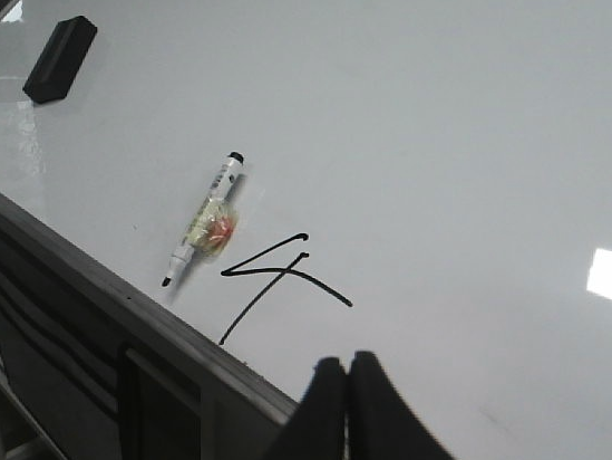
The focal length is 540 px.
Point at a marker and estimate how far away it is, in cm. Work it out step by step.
Position in the image: (230, 170)
Edges: (172, 279), (241, 156)
Apparent size = √((241 - 172)² + (279 - 156)²) = 141 px
Real size ≈ 12.2 cm
Depth = focal length × real size / apparent size = 540 × 12.2 / 141 = 46.7 cm
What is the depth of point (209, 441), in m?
0.527
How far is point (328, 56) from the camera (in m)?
0.527
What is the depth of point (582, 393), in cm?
31.0
